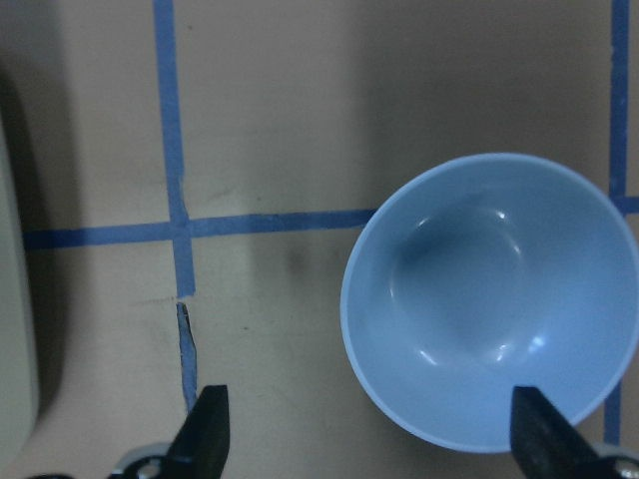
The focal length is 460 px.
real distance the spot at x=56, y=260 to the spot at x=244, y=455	15.2 cm
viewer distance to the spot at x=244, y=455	26.8 cm
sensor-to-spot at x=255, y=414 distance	26.5 cm
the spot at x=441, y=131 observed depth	24.7 cm
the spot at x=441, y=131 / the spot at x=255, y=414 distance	18.9 cm
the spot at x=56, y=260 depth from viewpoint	25.2 cm
